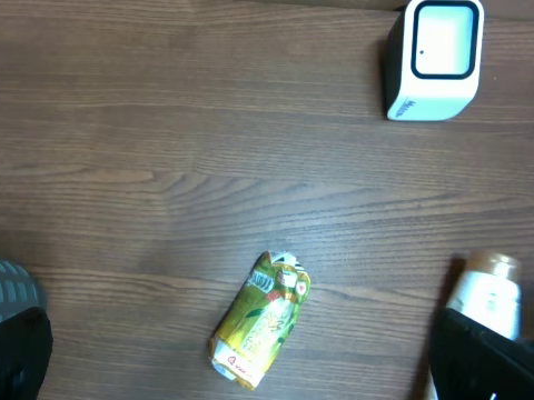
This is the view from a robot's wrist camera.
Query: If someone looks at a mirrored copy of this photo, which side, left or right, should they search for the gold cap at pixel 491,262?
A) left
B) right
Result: A
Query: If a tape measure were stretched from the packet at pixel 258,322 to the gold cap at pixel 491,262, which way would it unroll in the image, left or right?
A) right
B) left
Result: A
